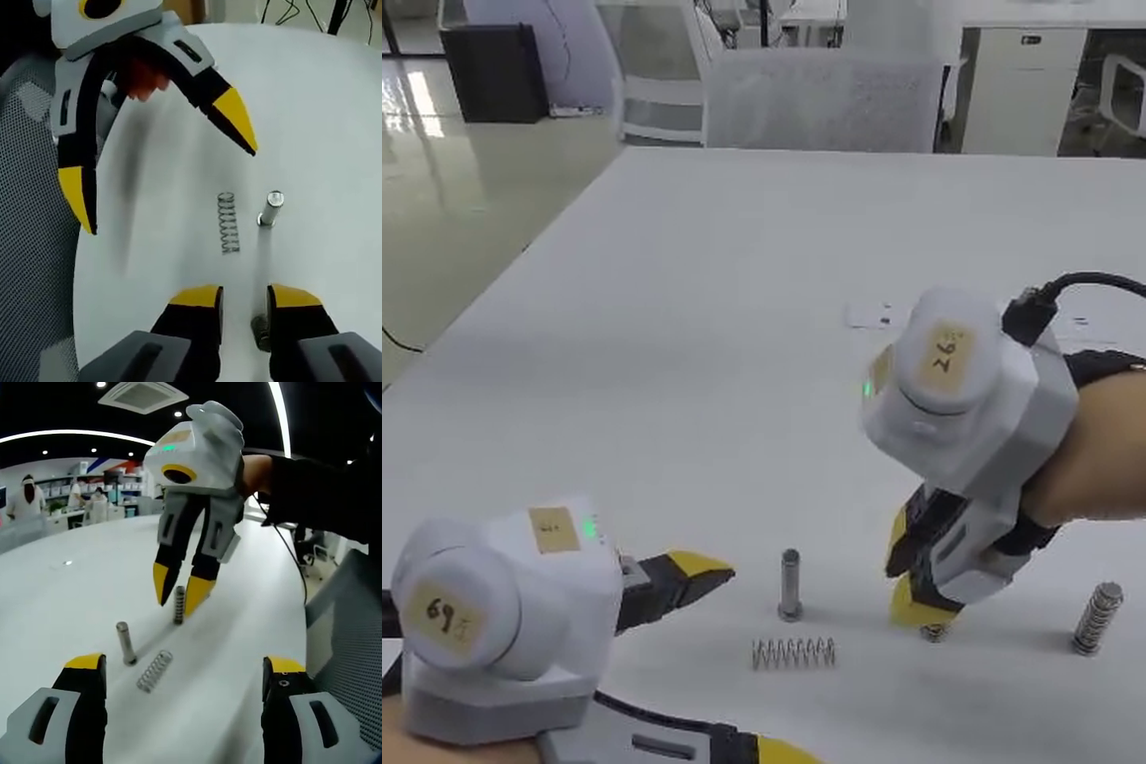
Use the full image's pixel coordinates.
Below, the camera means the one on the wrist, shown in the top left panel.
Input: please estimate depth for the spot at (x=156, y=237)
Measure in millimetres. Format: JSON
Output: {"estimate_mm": 193}
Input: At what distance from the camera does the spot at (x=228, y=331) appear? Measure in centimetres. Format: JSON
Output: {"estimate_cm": 14.6}
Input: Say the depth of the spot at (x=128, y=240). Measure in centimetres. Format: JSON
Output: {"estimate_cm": 19.8}
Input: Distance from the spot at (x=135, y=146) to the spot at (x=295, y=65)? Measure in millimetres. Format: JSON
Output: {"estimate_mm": 266}
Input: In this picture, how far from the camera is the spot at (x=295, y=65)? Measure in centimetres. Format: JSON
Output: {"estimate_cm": 25.7}
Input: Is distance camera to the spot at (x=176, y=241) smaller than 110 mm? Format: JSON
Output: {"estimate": false}
